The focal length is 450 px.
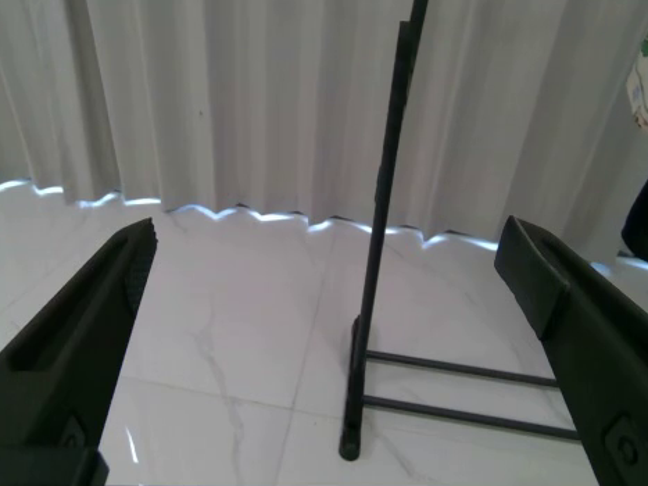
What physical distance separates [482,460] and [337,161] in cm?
92.5

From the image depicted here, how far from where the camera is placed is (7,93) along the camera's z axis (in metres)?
1.336

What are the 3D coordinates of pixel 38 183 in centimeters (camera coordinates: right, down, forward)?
(-100.8, -20.8, 150.7)

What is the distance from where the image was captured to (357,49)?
4.170 ft

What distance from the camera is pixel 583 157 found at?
4.307ft

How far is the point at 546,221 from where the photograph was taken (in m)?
1.432

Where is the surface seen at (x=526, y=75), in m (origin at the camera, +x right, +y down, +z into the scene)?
(0.530, -0.441, 1.224)

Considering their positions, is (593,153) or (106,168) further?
(106,168)

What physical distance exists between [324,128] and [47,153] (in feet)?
3.108

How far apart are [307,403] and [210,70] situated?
95.7cm

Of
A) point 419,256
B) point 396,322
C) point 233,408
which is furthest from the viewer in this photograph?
point 419,256

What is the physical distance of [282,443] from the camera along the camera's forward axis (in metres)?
0.869

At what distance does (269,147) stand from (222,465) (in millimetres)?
937

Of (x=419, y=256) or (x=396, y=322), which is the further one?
(x=419, y=256)

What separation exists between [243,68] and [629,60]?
1.001 m

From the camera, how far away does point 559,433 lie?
37.28 inches

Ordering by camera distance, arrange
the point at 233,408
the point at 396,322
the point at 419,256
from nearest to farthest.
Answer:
the point at 233,408 < the point at 396,322 < the point at 419,256

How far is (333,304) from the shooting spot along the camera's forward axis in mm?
1248

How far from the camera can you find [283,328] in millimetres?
1138

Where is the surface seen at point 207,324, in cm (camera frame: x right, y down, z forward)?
(-29.5, 20.5, 111.6)

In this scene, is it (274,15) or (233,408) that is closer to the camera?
(233,408)

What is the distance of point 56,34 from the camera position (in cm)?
124.8

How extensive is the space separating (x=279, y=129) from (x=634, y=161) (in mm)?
1019
